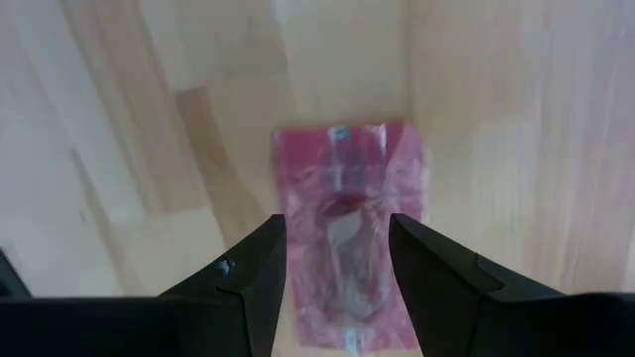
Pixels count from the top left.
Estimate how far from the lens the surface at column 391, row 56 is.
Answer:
Close to 11.5 centimetres.
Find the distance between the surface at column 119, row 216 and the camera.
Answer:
Around 13.9 centimetres.
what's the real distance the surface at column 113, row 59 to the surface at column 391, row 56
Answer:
10.0 centimetres
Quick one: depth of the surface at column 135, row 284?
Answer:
15.3 centimetres.
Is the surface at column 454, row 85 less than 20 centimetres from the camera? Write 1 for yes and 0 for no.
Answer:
1
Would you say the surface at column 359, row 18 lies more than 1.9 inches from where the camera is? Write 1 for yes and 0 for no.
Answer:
1
